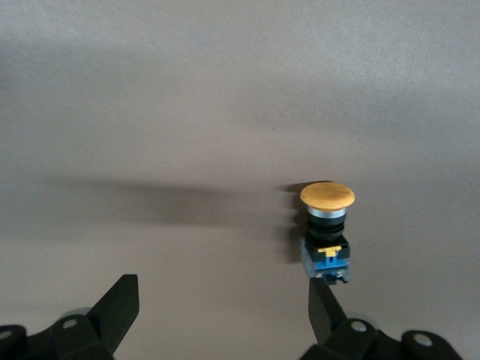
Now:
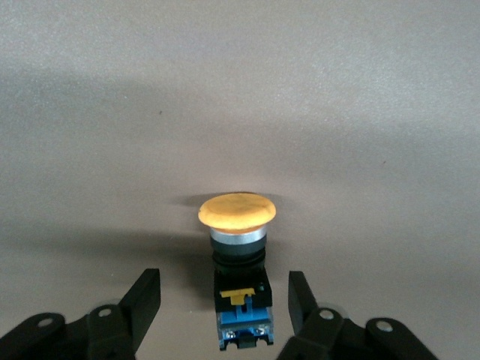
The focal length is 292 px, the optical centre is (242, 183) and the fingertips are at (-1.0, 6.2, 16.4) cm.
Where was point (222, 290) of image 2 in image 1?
[318, 247]
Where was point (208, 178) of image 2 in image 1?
[303, 172]
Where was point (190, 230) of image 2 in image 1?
[289, 207]
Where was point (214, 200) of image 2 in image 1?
[310, 188]
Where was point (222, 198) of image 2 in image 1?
[316, 186]
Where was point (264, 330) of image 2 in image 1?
[341, 273]
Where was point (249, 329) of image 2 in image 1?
[331, 273]
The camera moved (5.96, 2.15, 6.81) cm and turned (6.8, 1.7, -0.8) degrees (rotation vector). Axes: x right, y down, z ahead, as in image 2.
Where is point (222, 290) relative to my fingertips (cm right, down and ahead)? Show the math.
Match in image 1: (318, 247)
Lens distortion: small
Without the rotation = (318, 247) rotated by (-6.8, -1.7, 0.8) degrees = (310, 285)
Disparity in x = 310 - 222 = 88 px
Pixels from centre = 310 - 242 = 68 px
Depth = (focal length · move right - pixels from centre · move ahead) / disparity = (292 · 5.96 - 68 · 6.81) / 88 = (1740.32 - 463.08) / 88 = 1277.24 / 88 = 14.5 cm
Right of the camera = (x - centre x) · depth / focal length = (222 - 242) · 14.5 / 292 = -1.0 cm
Down from the camera = (y - centre y) · depth / focal length = (290 - 183) · 14.5 / 292 = 5.3 cm
Offset = (right, down, depth) - fingertips = (-1.0, 5.3, 14.5) - (-1.0, 6.2, 16.4) = (0.0, -0.9, -1.9) cm
Between the fingers? maybe
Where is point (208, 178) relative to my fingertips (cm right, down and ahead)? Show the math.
Match in image 1: (303, 172)
Lens distortion: small
Without the rotation = (303, 172) rotated by (-6.8, -1.7, 0.8) degrees = (294, 207)
Disparity in x = 294 - 208 = 86 px
Pixels from centre = 294 - 242 = 52 px
Depth = (focal length · move right - pixels from centre · move ahead) / disparity = (292 · 5.96 - 52 · 6.81) / 86 = (1740.32 - 354.12) / 86 = 1386.2 / 86 = 16.1 cm
Right of the camera = (x - centre x) · depth / focal length = (208 - 242) · 16.1 / 292 = -1.9 cm
Down from the camera = (y - centre y) · depth / focal length = (178 - 183) · 16.1 / 292 = -0.3 cm
Offset = (right, down, depth) - fingertips = (-1.9, -0.3, 16.1) - (-1.0, 6.2, 16.4) = (-0.9, -6.5, -0.3) cm
Between the fingers? no
